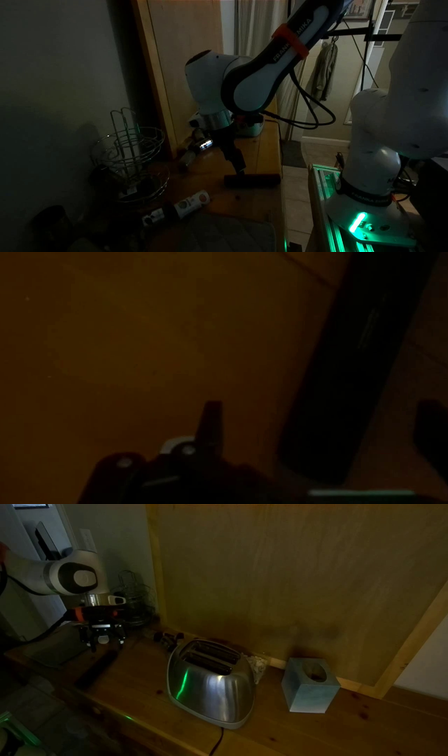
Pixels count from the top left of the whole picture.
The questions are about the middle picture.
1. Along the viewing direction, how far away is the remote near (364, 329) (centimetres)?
Looks like 19.2 cm.
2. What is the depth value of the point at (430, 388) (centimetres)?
20.1 cm.
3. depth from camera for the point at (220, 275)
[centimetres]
The point at (220, 275) sits about 20.6 cm away.
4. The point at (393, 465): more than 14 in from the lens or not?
no
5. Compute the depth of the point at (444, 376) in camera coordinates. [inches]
Around 7.9 in.
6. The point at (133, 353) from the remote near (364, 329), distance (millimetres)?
Straight line: 131 mm.
